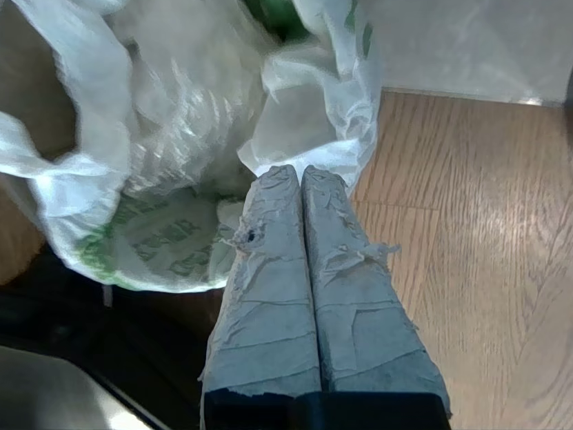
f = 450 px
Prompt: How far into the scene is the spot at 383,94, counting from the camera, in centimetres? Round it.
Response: 51

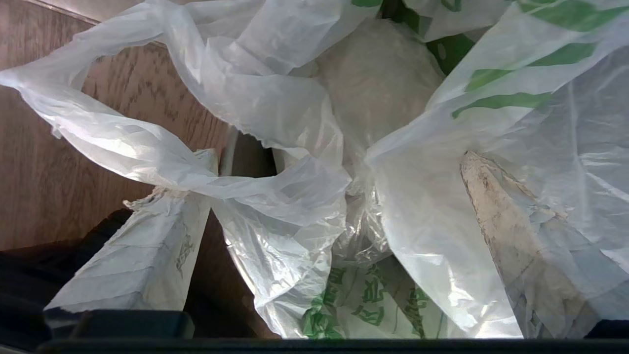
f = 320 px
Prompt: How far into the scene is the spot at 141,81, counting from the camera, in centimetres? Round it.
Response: 43

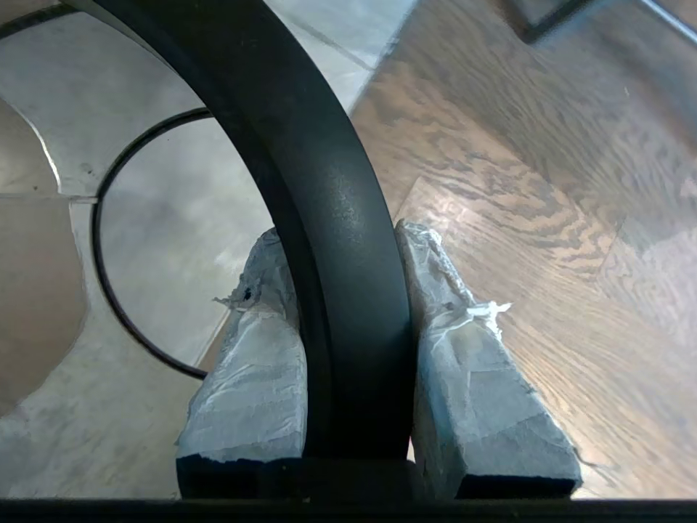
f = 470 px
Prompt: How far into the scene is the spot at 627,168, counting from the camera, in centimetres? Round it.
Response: 74

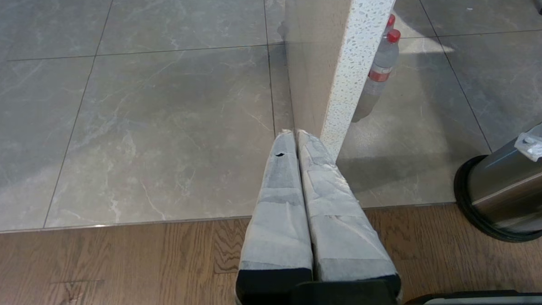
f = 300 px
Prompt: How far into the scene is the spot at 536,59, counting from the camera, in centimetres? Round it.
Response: 101

